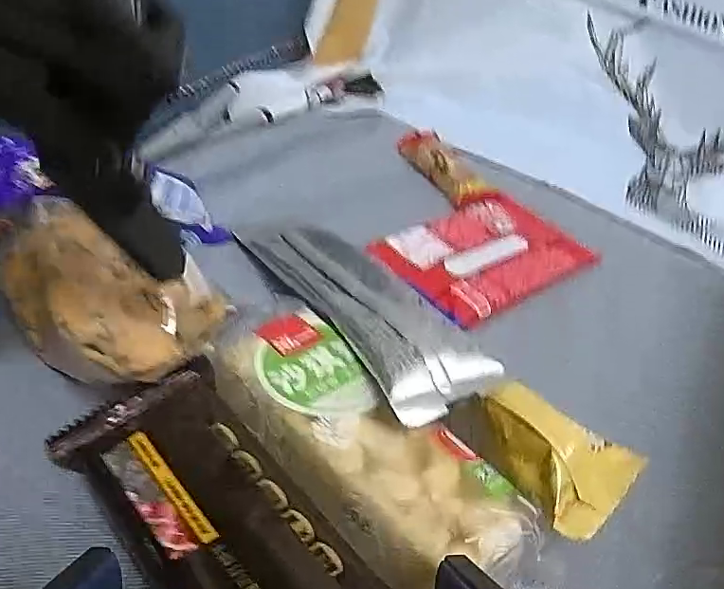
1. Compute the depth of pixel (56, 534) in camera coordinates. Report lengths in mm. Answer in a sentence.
The photo places pixel (56, 534) at a depth of 180 millimeters.
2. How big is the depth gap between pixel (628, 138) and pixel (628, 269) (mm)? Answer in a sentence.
The distance from the camera to pixel (628, 138) exceeds that to pixel (628, 269) by 129 millimeters.
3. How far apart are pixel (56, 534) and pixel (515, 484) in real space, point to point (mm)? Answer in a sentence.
A string stretched from pixel (56, 534) to pixel (515, 484) would measure 136 millimeters.
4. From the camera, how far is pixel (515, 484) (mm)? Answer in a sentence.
The distance from the camera to pixel (515, 484) is 205 millimeters.
